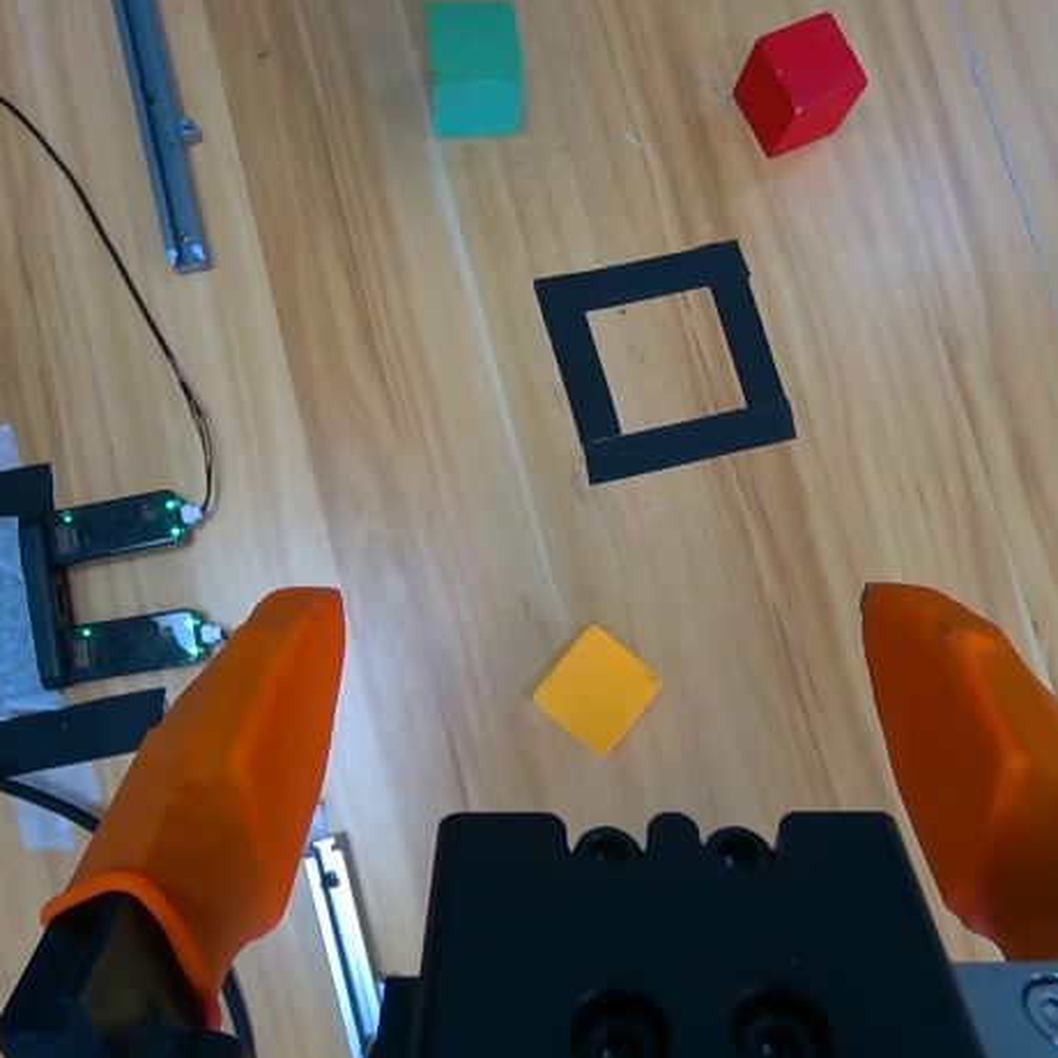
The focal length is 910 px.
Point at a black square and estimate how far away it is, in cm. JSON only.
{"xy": [716, 265], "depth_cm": 43.7}
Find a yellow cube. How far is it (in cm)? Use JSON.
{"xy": [599, 686], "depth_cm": 38.2}
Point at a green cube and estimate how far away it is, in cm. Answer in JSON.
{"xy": [470, 35], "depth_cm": 39.4}
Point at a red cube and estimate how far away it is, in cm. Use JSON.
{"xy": [803, 77], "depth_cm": 40.9}
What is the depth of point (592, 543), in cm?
41.2
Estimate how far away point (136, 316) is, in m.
0.402
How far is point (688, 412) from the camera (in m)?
0.425
